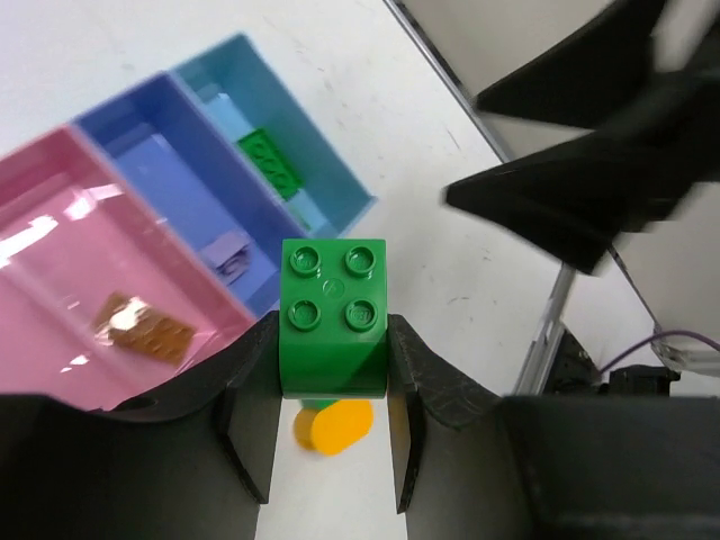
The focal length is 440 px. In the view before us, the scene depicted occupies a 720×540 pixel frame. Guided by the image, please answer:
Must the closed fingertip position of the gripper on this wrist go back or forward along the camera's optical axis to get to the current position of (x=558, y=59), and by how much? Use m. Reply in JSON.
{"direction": "forward", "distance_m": 0.082}

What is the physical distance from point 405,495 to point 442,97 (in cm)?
56.3

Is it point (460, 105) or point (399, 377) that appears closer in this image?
point (399, 377)

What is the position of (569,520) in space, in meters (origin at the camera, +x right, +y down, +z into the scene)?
(0.015, 0.016, 0.029)

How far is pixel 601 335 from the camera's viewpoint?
2.222ft

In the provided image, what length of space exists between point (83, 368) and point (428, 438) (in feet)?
0.995

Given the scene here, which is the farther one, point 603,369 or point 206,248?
point 603,369

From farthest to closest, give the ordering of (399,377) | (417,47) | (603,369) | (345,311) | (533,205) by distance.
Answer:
1. (603,369)
2. (417,47)
3. (533,205)
4. (345,311)
5. (399,377)

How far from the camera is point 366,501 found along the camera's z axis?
0.400m

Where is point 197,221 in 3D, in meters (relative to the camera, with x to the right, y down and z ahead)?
(-0.124, -0.043, 0.356)

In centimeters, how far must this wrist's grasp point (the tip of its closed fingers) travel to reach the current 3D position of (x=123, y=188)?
19.0

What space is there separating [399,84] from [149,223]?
366mm

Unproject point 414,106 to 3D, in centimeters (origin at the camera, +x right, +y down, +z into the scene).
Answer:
(7.7, -20.4, 53.6)

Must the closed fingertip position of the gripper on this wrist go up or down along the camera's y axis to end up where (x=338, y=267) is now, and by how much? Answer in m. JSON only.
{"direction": "up", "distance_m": 0.019}

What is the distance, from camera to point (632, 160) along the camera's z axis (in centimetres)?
15.9

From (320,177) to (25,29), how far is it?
0.238 meters

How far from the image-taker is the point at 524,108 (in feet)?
0.846

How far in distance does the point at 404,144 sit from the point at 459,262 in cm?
15.4

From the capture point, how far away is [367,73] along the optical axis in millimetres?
500

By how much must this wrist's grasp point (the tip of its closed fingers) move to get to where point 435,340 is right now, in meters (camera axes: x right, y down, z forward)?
(0.098, 0.056, 0.335)

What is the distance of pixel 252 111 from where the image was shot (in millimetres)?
385

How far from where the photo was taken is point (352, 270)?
0.428ft

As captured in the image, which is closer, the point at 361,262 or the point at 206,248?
the point at 361,262

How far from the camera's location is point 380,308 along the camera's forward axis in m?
0.131

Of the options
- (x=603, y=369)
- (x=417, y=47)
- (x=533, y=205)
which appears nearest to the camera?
(x=533, y=205)

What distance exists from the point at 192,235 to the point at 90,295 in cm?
8.6

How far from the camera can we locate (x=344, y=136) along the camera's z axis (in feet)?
1.523
